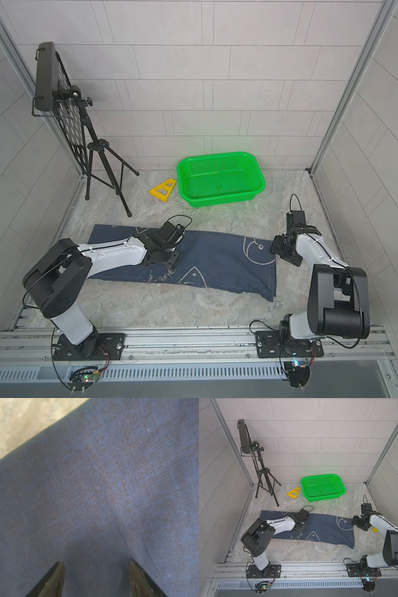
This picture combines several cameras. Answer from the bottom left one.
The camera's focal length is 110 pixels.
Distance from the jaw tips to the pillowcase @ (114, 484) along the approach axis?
2.1 centimetres
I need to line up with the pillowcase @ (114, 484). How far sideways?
right 1.2 centimetres
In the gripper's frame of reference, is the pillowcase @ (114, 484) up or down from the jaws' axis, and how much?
up 5.9 centimetres
